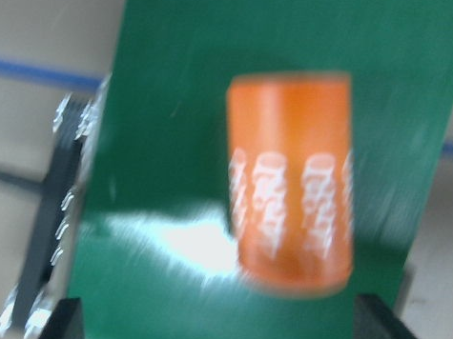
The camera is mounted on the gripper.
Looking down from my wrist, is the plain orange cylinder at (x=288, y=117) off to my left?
no
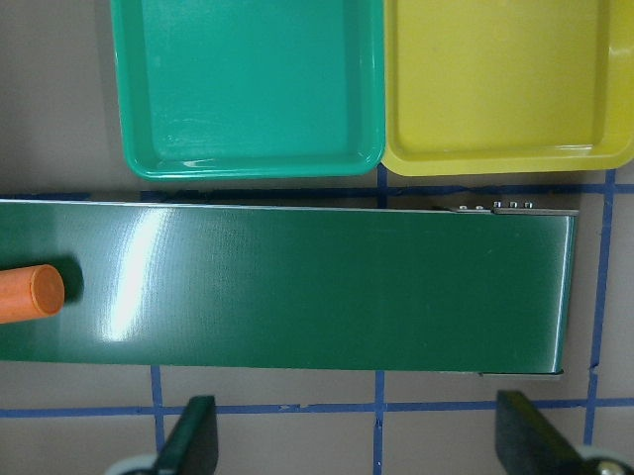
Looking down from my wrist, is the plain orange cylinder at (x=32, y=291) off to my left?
yes
